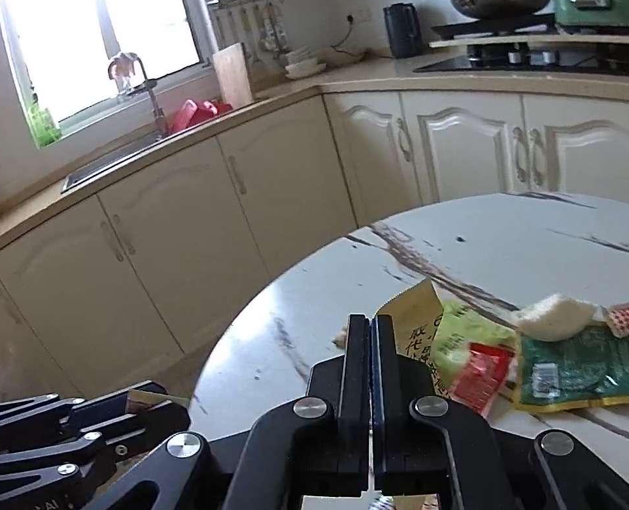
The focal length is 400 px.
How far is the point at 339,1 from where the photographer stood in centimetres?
187.6

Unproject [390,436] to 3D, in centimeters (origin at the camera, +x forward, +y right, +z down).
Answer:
(7.5, 1.4, 3.7)

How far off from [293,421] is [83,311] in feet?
4.538

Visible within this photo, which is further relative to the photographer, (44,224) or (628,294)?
(44,224)

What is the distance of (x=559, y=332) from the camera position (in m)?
0.276

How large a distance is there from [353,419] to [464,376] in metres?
0.233

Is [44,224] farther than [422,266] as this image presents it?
Yes

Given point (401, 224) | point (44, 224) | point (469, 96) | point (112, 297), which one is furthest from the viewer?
point (112, 297)

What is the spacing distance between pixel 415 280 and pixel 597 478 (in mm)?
384

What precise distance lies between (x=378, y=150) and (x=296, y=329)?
106.6 cm

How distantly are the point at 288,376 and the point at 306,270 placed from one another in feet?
0.567

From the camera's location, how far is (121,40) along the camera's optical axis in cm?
160.8

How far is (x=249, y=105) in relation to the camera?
141.4 cm

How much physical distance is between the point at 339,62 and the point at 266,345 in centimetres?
181.0

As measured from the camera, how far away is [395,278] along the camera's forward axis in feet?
1.449

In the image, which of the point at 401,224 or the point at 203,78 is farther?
the point at 203,78

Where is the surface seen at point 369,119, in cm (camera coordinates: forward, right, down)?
(130.5, 18.2, -46.0)

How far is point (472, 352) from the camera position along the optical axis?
295 millimetres

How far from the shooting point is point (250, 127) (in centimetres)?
134.9

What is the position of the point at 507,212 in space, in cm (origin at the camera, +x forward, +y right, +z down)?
(48.1, 25.0, -5.3)

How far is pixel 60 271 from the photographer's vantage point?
112.1 centimetres

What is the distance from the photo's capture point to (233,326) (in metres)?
0.448

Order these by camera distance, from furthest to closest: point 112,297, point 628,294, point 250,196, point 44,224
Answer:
point 250,196
point 112,297
point 44,224
point 628,294
